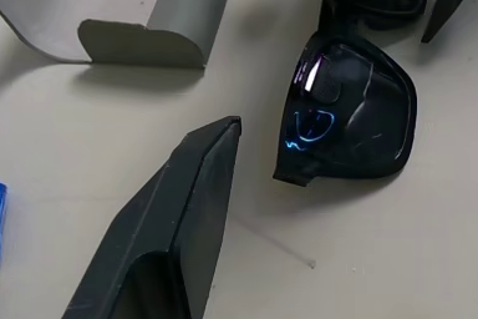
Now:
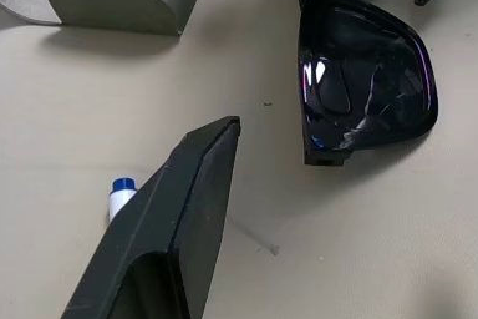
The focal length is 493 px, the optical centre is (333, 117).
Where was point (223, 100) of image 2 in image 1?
[250, 128]
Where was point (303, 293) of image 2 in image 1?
[338, 302]
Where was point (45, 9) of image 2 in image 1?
[75, 48]
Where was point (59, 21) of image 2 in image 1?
[89, 60]
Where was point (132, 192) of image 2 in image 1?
hidden
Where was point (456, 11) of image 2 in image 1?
[456, 36]
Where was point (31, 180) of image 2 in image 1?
[79, 211]
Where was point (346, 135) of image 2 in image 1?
moved
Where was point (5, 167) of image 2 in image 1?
[53, 200]
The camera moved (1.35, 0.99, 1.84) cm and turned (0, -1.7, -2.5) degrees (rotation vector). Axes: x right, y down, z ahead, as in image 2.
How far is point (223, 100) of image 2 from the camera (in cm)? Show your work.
In image 1: (250, 128)
Lens distortion: small
With the camera's turn undone = (250, 128) rotated by (0, 1.7, 2.5) degrees = (265, 125)
Parallax in x = 265 − 223 = 42 px
Pixels from centre = 265 − 333 = -68 px
Depth = (focal length × move right − pixels from centre × move ahead) ÷ parallax = (493 × 1.35 − (-68) × 1.84) ÷ 42 = (665.55 − (-125.12)) ÷ 42 = 790.67 ÷ 42 = 18.8 cm
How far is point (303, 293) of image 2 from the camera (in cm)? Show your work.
In image 1: (338, 302)
Lens distortion: small
With the camera's turn undone = (338, 302) rotated by (0, 1.7, 2.5) degrees = (345, 302)
Parallax in x = 345 − 303 = 42 px
Pixels from centre = 345 − 333 = 12 px
Depth = (focal length × move right − pixels from centre × move ahead) ÷ parallax = (493 × 1.35 − 12 × 1.84) ÷ 42 = (665.55 − 22.08) ÷ 42 = 643.47 ÷ 42 = 15.3 cm
